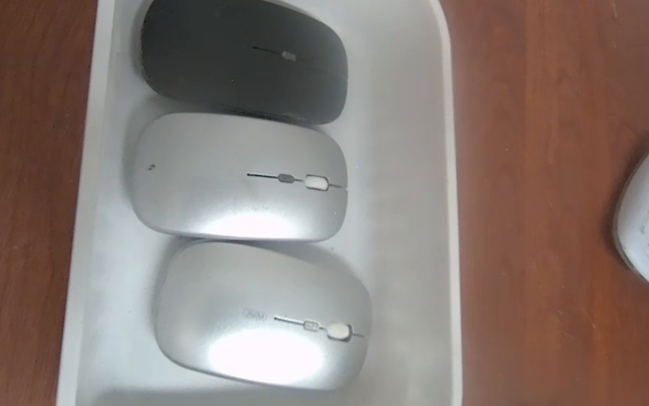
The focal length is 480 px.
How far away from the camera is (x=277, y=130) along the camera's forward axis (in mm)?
240

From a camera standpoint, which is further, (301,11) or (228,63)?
(301,11)

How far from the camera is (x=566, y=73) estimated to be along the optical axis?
14.73 inches

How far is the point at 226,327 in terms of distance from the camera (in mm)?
223

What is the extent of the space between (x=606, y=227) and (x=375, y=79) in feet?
0.742

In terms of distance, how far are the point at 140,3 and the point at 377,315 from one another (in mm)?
194

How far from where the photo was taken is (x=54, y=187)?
0.722 feet

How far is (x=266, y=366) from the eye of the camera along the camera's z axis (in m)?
0.230

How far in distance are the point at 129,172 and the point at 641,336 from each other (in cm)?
38.3

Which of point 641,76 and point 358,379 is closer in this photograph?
point 358,379

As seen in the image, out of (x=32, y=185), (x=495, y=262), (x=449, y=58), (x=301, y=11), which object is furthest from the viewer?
(x=495, y=262)

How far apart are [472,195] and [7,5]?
0.281m

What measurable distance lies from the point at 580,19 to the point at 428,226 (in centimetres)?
26.3

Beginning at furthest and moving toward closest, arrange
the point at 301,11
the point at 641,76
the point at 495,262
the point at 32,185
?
the point at 641,76 → the point at 495,262 → the point at 301,11 → the point at 32,185

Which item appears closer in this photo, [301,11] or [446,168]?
[446,168]

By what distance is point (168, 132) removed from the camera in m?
0.222

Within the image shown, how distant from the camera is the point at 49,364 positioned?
0.216 meters

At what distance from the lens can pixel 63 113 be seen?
22.2 cm

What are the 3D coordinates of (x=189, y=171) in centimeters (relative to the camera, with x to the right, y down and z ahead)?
(-6.2, -1.4, 22.1)

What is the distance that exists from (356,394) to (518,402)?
0.411ft

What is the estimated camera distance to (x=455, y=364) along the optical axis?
0.741ft

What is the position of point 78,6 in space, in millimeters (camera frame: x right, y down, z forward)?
(-121, -90, 227)

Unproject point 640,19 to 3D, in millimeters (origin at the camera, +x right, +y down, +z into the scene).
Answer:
(283, -154, 423)
